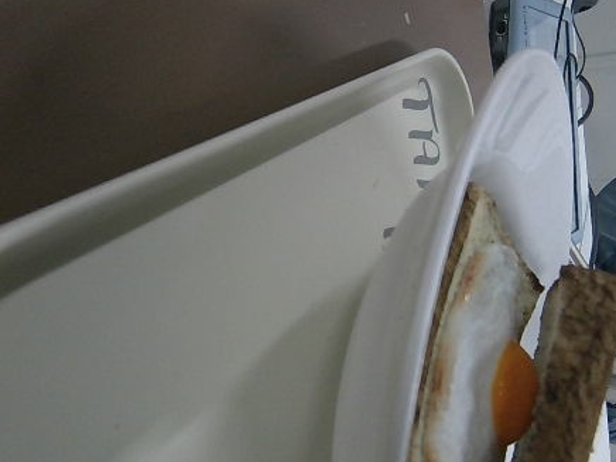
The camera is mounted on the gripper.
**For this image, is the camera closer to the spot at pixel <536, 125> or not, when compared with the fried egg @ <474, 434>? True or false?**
False.

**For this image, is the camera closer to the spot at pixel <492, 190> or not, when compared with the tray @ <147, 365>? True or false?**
False.

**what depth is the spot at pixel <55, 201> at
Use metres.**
0.143

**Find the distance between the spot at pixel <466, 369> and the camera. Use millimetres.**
157

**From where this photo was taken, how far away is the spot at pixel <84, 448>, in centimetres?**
14.9

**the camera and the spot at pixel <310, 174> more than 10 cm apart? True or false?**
True.

